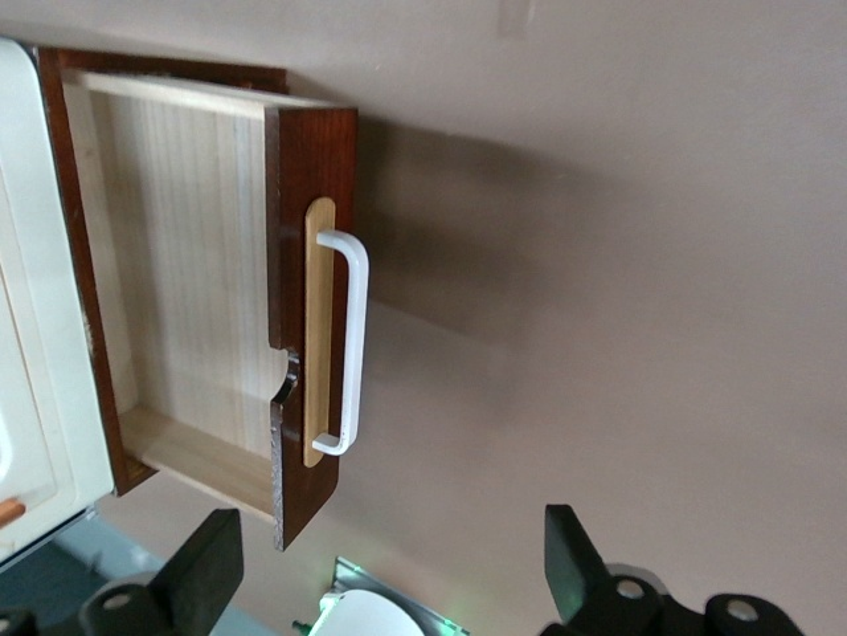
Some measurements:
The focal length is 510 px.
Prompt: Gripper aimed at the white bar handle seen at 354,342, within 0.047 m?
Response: Yes.

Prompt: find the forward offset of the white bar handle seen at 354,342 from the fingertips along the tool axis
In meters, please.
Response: 0.179 m.

